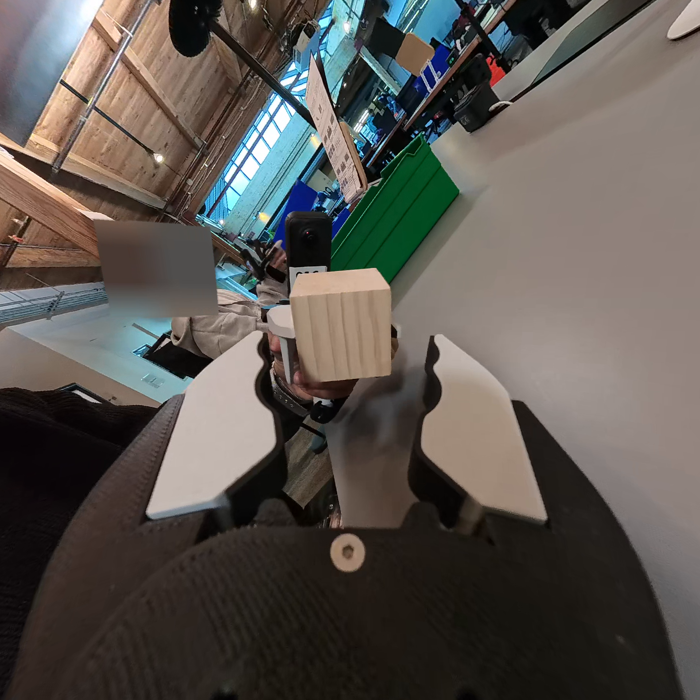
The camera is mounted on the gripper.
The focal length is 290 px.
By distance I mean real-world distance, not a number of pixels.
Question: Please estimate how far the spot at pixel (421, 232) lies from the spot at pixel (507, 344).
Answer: 31.4 centimeters

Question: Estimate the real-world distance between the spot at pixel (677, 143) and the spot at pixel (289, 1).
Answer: 728.0 centimeters

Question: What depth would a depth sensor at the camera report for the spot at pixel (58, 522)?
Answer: 23.7 centimeters

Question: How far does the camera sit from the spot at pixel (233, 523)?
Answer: 6.7 centimeters

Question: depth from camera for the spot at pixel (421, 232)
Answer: 45.8 centimeters

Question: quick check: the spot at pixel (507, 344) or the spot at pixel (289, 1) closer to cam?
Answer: The spot at pixel (507, 344)

